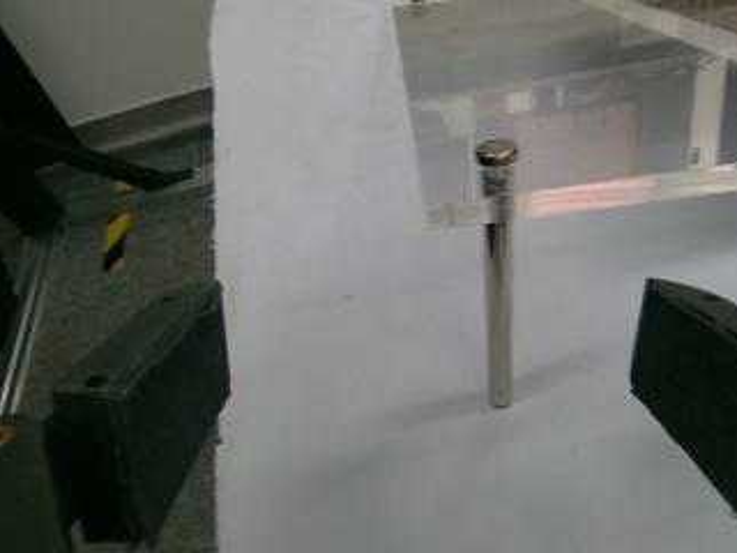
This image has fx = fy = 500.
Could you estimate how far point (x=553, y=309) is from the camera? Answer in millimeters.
149 millimeters
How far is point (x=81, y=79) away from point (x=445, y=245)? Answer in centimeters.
128.2 centimeters
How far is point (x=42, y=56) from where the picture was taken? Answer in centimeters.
108.9 centimeters
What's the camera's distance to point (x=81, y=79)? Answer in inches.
45.6 inches
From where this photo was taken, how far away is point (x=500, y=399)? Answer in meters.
0.132 meters
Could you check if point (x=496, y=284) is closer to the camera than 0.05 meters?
no
